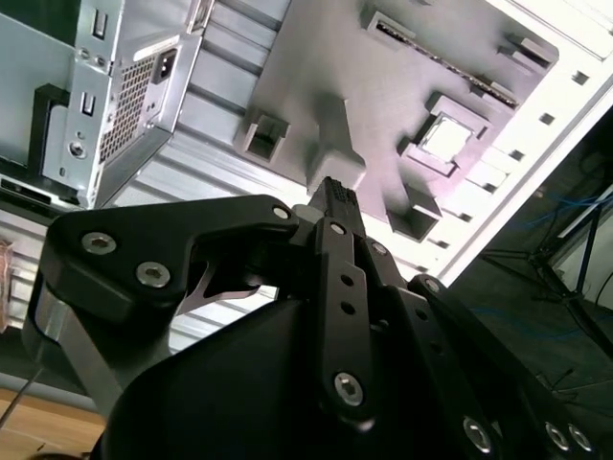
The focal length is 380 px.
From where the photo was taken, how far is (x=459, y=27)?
30.3cm

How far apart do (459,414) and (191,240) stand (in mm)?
66

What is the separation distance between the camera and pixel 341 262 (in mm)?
102

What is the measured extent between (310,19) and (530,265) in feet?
4.819

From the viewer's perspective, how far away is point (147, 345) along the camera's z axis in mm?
74

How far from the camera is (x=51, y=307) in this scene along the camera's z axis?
7.6cm

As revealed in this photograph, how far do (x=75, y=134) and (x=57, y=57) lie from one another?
3.7 cm

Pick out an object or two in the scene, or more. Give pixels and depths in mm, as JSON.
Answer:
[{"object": "cpu", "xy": [447, 141], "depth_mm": 342}, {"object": "tray", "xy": [383, 86], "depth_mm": 330}]

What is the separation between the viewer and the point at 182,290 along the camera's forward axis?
0.075 metres

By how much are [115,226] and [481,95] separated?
1.034ft

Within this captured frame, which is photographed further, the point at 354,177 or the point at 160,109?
the point at 160,109

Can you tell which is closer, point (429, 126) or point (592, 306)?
point (429, 126)

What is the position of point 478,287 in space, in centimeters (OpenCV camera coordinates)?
(71.7, 24.9, 156.5)

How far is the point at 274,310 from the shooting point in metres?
0.084

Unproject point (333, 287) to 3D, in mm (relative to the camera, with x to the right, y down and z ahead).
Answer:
(7, 14, 90)

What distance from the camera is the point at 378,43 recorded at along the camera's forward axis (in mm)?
312

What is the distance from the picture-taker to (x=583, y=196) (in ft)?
4.347
